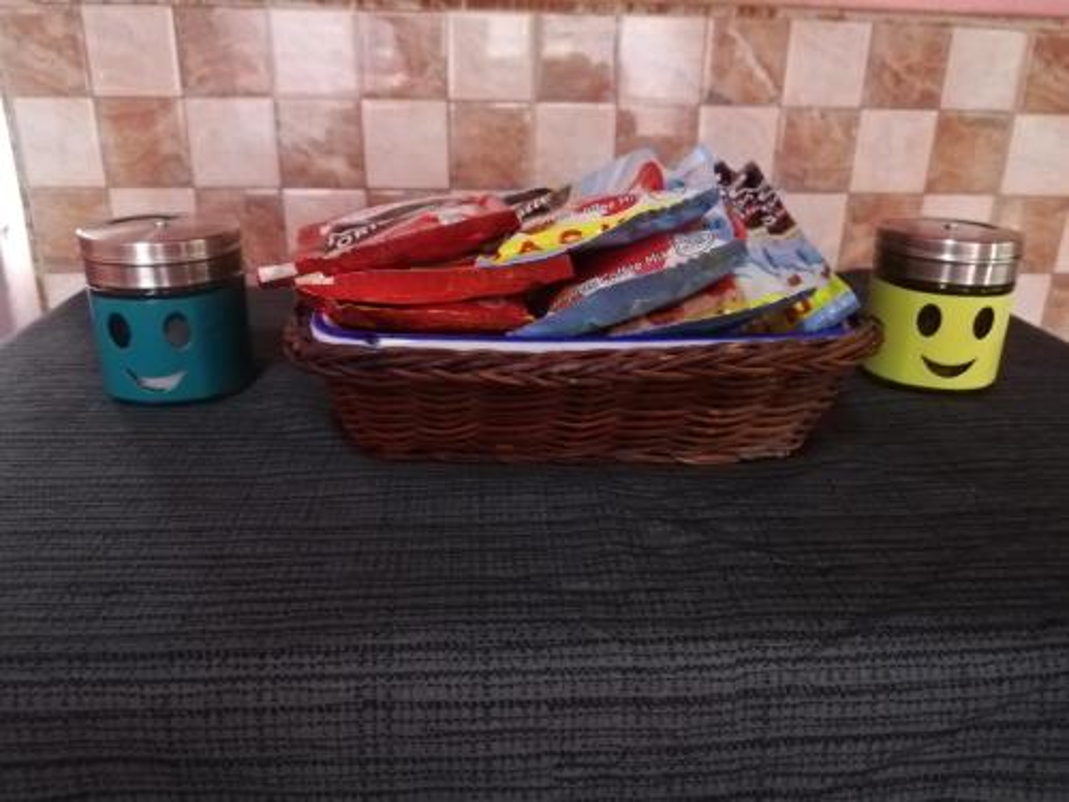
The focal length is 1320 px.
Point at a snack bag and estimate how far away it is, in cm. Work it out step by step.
Pixel: (435, 283)
Edge pixels: (298, 291), (571, 274)
Apparent size = sqrt((571 - 298)**2 + (291 - 274)**2) = 274 px
Actual size ~ 12.1 cm
Distance = focal length * actual size / apparent size = 1320 * 12.1 / 274 = 58.3 cm
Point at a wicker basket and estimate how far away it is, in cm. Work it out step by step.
Pixel: (584, 401)
Edge pixels: (289, 358), (837, 392)
Apparent size = sqrt((837 - 289)**2 + (392 - 358)**2) = 549 px
Actual size ~ 24.7 cm
Distance = focal length * actual size / apparent size = 1320 * 24.7 / 549 = 59.4 cm
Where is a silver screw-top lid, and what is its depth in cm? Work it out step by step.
Pixel: (161, 251)
Edge pixels: (82, 255), (240, 249)
Apparent size = sqrt((240 - 82)**2 + (255 - 249)**2) = 158 px
Actual size ~ 7.7 cm
Distance = focal length * actual size / apparent size = 1320 * 7.7 / 158 = 64.3 cm
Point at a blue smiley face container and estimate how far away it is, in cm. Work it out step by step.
Pixel: (167, 306)
Edge pixels: (142, 217), (195, 401)
Apparent size = sqrt((195 - 142)**2 + (401 - 217)**2) = 191 px
Actual size ~ 9.5 cm
Distance = focal length * actual size / apparent size = 1320 * 9.5 / 191 = 65.7 cm
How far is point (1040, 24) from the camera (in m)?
0.87
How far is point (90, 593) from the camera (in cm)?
51.2
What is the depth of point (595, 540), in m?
0.55
